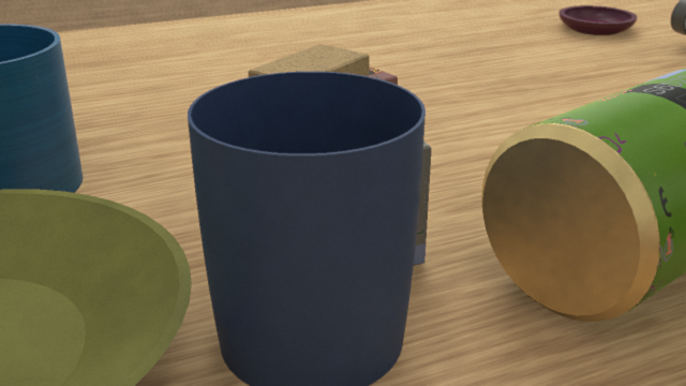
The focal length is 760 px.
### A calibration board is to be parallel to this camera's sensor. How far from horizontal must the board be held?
63 degrees.

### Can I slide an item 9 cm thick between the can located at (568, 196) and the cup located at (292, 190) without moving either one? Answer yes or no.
No.

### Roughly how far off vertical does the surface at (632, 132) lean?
71 degrees.

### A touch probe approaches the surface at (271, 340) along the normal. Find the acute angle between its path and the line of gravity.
86 degrees.

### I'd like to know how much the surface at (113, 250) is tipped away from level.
31 degrees.

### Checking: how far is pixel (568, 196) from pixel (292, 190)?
11 cm.

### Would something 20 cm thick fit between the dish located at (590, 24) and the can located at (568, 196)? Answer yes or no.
Yes.

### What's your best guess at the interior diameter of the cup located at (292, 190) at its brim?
7 cm.

